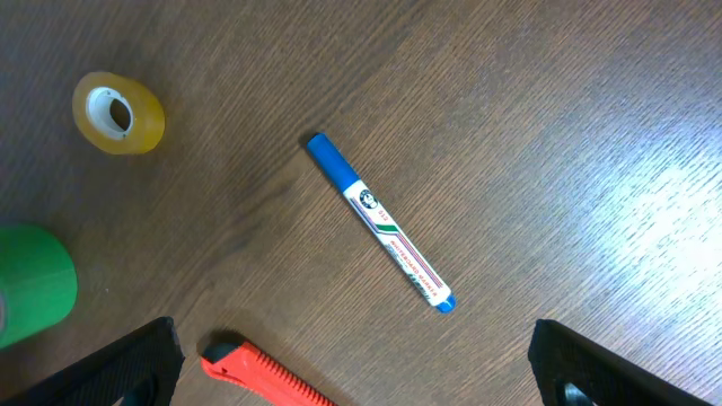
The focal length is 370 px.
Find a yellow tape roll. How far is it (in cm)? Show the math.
Location: (119, 117)
Opposite edges: (73, 113), (163, 113)
Size in the image = 163 − 73 = 90 px
Physical size ≈ 6.0 cm
Distance from the camera = focal length × physical size ÷ size in the image = 370 × 6.0 ÷ 90 = 24.7 cm
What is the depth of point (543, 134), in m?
0.221
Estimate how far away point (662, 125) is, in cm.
21.0
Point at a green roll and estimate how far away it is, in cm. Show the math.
Location: (38, 280)
Opposite edges: (38, 228), (38, 331)
Size in the image = 331 − 228 = 103 px
Physical size ≈ 7.8 cm
Distance from the camera = focal length × physical size ÷ size in the image = 370 × 7.8 ÷ 103 = 28.0 cm
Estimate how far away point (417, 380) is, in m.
0.255
